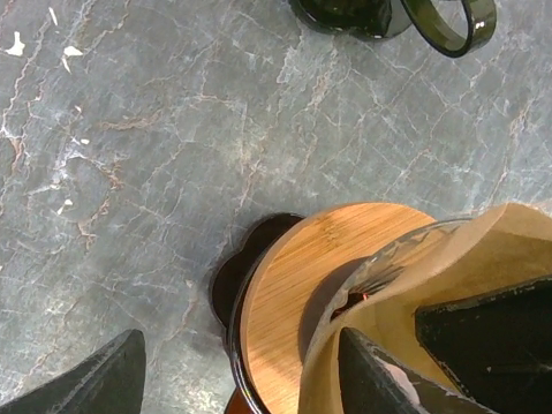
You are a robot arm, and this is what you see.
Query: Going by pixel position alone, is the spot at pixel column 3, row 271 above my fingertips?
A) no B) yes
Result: B)
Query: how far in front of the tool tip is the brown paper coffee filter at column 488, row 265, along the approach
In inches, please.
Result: 0.7 in
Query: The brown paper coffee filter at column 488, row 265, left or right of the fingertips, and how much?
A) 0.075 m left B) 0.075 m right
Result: B)
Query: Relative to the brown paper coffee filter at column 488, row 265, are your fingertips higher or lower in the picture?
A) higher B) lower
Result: B)
